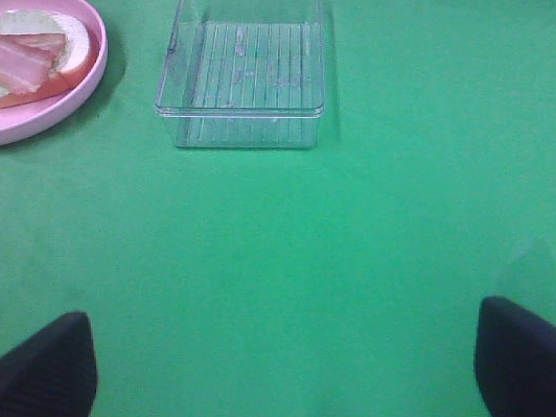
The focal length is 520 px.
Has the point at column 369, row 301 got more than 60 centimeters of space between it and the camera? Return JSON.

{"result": false}

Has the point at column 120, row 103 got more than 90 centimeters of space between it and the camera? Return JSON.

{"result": false}

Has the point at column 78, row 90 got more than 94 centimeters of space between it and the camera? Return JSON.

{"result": false}

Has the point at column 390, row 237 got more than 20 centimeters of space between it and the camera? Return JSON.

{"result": true}

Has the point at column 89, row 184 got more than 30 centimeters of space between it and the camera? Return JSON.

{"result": true}

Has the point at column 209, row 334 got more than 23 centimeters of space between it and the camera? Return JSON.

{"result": true}

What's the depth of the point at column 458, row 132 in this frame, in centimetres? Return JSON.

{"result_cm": 44.9}

